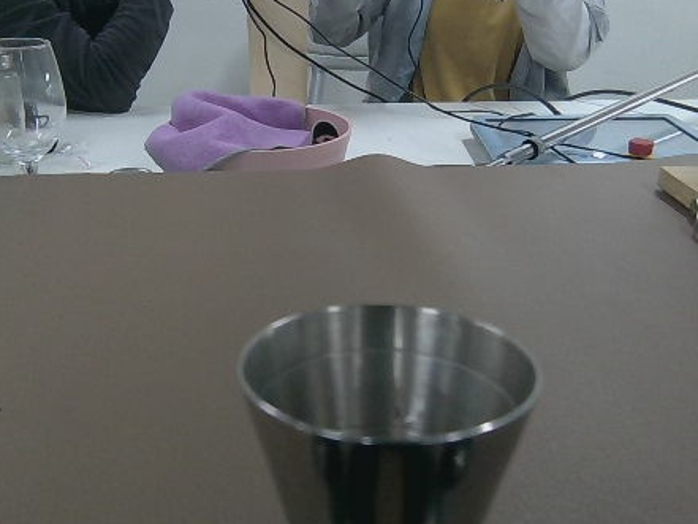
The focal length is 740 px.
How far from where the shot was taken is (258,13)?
1114 millimetres

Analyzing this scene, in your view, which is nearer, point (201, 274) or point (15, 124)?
point (201, 274)

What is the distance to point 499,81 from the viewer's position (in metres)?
1.369

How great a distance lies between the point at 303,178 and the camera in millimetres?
594

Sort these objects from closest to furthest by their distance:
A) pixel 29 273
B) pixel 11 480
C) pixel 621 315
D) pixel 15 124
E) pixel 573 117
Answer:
pixel 11 480 < pixel 621 315 < pixel 29 273 < pixel 15 124 < pixel 573 117

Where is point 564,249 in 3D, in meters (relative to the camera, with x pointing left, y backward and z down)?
(-0.138, -0.479, -0.008)

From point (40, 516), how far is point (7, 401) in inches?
3.03

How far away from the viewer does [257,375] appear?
0.180 meters

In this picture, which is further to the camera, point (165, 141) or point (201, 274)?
point (165, 141)

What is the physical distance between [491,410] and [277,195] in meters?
0.389

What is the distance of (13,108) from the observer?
0.637m

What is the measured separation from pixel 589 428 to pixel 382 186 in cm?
30.6

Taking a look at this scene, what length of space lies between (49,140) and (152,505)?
496mm

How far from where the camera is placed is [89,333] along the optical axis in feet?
1.213

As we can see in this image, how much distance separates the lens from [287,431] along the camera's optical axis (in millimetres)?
150

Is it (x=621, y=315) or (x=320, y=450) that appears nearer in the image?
(x=320, y=450)

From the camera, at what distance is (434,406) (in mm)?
194

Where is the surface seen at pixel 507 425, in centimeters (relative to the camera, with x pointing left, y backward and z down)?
(-3.2, -15.2, 3.3)

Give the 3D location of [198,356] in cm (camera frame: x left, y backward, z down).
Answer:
(7.2, -35.2, 4.5)

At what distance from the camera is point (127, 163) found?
940 millimetres

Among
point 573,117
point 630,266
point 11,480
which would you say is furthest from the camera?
point 573,117

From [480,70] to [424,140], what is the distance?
337 mm

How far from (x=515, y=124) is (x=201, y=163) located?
1.827ft
